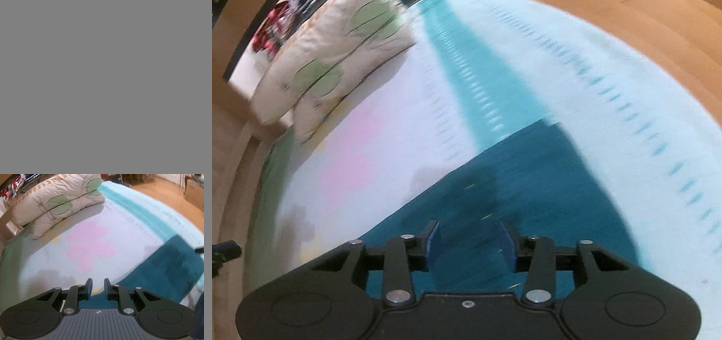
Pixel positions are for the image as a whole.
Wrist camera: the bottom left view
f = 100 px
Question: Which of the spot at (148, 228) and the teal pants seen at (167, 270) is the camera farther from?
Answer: The spot at (148, 228).

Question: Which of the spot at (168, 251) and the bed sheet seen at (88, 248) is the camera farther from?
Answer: The bed sheet seen at (88, 248).

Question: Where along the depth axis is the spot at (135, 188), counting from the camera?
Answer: Approx. 118.8 cm.

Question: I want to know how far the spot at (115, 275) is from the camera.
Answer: Approx. 35.2 cm.

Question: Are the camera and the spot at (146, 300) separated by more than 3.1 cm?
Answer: Yes.

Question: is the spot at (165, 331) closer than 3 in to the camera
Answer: Yes.

